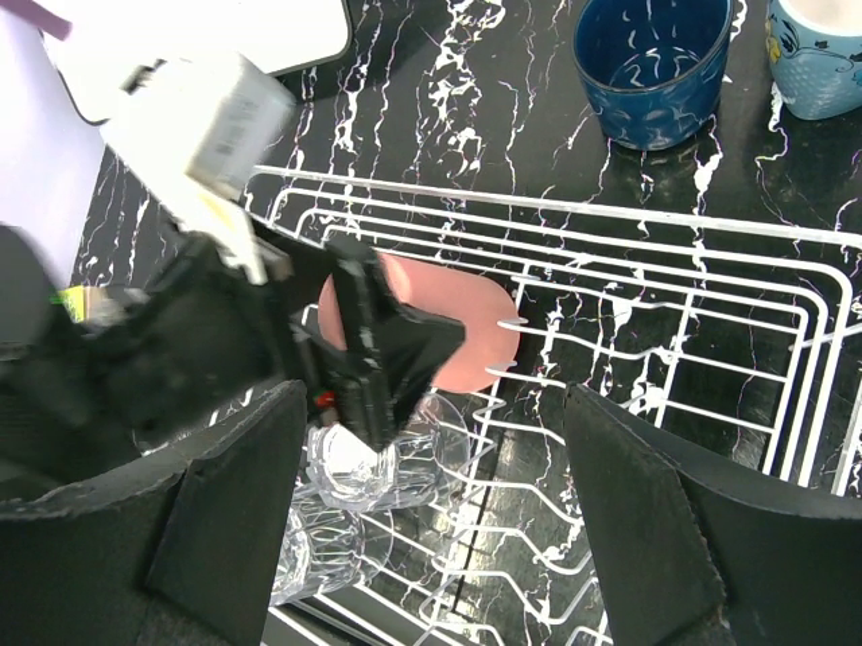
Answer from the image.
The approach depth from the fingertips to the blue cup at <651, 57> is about 0.301 metres.
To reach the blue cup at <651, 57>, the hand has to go right.
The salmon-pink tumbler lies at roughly 0.322 metres from the camera.
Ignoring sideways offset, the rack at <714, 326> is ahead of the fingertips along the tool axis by 0.139 metres.
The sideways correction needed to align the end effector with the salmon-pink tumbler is 0.014 metres right.
